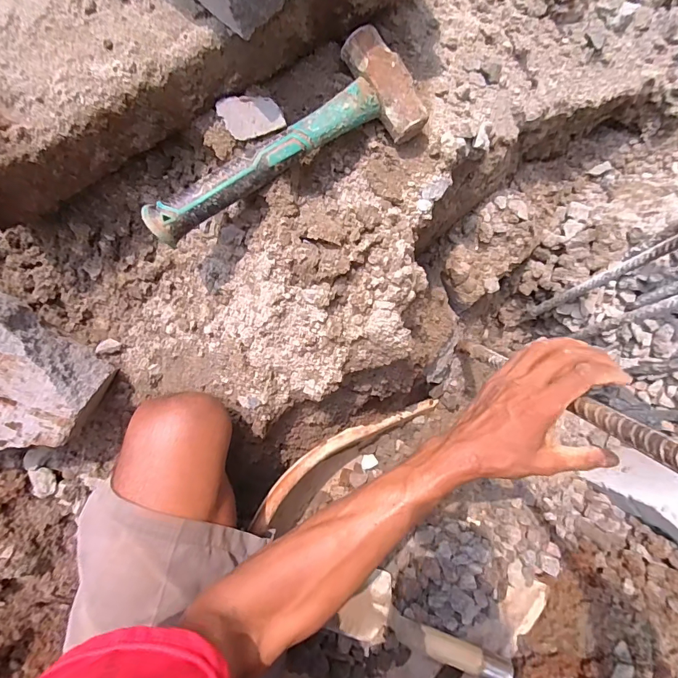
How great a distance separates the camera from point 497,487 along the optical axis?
682mm

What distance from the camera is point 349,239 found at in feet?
1.312

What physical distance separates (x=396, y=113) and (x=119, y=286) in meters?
0.361

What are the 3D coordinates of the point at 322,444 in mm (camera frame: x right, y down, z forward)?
(-24, 147, 566)

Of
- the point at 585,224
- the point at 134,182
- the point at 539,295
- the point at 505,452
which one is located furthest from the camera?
the point at 539,295

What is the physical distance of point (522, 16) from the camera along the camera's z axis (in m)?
0.459

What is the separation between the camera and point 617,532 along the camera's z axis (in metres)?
0.629

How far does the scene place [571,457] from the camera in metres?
0.353

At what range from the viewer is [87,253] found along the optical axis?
17.88 inches

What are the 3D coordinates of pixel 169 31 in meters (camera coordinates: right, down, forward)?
(-0.145, -0.264, 0.350)

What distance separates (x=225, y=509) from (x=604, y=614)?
513mm

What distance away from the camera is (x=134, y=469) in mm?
379

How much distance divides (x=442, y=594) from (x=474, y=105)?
0.634 meters

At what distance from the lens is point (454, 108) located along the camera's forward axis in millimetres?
436

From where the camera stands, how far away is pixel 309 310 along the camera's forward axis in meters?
0.432

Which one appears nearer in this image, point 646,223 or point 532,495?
point 646,223

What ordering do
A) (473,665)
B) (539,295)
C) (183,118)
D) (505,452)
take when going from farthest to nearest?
(539,295)
(473,665)
(183,118)
(505,452)

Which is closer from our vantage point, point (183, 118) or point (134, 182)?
point (183, 118)

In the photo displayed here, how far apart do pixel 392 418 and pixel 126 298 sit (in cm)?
39.9

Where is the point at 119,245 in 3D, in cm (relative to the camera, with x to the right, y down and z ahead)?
(-24.9, -10.6, 46.2)

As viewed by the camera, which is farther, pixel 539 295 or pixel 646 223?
pixel 539 295

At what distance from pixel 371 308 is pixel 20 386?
35.6 cm

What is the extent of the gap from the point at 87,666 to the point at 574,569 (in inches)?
25.25
